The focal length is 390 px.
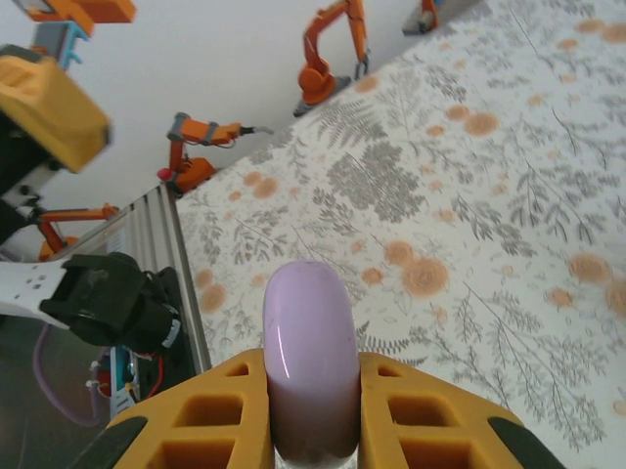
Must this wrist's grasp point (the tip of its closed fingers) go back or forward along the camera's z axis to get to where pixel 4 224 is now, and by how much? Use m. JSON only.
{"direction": "forward", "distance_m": 0.107}

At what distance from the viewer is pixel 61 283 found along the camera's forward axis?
0.386m

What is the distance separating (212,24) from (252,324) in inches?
17.41

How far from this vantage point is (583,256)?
345 mm

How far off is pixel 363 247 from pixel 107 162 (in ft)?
1.533

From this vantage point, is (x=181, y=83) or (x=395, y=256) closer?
(x=395, y=256)

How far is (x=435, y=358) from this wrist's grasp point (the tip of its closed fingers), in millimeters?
288

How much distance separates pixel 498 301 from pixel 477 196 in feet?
0.411

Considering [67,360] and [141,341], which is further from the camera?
[67,360]

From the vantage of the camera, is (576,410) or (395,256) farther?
(395,256)

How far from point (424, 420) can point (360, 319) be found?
1.085ft

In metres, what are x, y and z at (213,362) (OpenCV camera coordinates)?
(-0.115, 0.148, 0.442)

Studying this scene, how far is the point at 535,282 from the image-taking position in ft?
1.145

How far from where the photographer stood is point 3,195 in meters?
0.205

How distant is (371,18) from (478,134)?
0.326m

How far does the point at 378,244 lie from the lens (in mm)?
442

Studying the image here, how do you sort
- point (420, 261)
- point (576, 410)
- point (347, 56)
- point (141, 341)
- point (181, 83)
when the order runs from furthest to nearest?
point (347, 56)
point (181, 83)
point (141, 341)
point (420, 261)
point (576, 410)

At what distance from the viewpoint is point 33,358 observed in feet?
1.865

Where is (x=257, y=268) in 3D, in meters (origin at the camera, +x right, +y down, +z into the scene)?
(-0.072, 0.044, 0.496)

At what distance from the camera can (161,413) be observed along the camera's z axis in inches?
2.59

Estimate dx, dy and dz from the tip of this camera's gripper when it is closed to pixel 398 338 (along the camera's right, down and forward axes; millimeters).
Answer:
(81, 67, 278)

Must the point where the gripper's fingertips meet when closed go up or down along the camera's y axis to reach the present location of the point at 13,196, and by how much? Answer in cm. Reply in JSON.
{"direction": "up", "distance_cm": 5.4}

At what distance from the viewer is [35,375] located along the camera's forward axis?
21.50 inches

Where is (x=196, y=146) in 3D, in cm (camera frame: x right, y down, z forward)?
(-21.0, -15.6, 68.5)

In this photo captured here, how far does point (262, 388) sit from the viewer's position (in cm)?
7.4

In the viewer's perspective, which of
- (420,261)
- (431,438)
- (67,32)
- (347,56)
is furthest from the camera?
(347,56)
